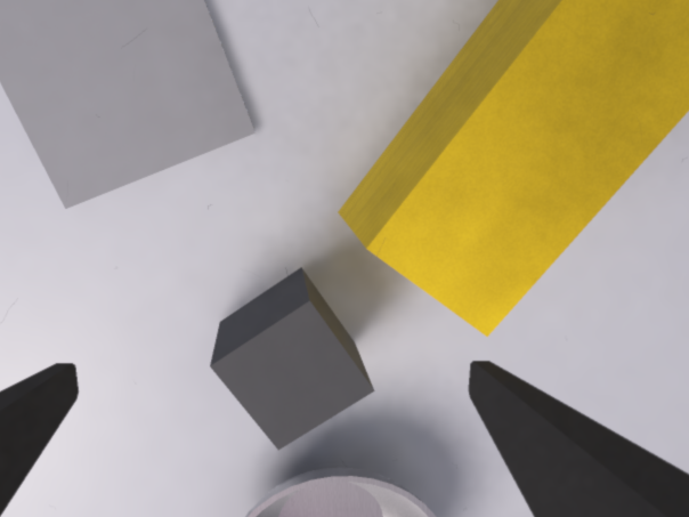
### In the left-right direction, how far is the block located at [289, 360] from the fingers (cm)? Answer in a sentence.
The left/right displacement of the block located at [289, 360] relative to the tool tip is 0.4 centimetres right.

### With depth held fixed, what translation aligns the gripper with the block located at [531, 134] (cm)? Answer in a sentence.
Relative to where the gripper currently aims, the block located at [531, 134] lies 7.8 centimetres right and 6.6 centimetres up.

### In the tool frame, what is the left/right and up/down move toward the tile located at [108, 72] (cm)? Answer in a sentence.
The horizontal and vertical correction to target the tile located at [108, 72] is 6.9 centimetres left and 9.1 centimetres up.

### What is the forward (approach-axis) distance from the jaw tips to the block located at [289, 360] (cm)? Answer in a sentence.
The forward offset of the block located at [289, 360] from the gripper's fingertips along the gripper's axis is 5.5 centimetres.

### What is the current distance between the fingertips and the spot at pixel [543, 7] (cm)? Answer in a sentence.
Measured at the fingertips, my distance to the spot at pixel [543, 7] is 13.8 centimetres.

### Relative to the gripper, how far over to the left or right is the spot at pixel [192, 33] (cm)? Answer in a sentence.
The horizontal offset in the image from the tool tip to the spot at pixel [192, 33] is 3.5 centimetres left.

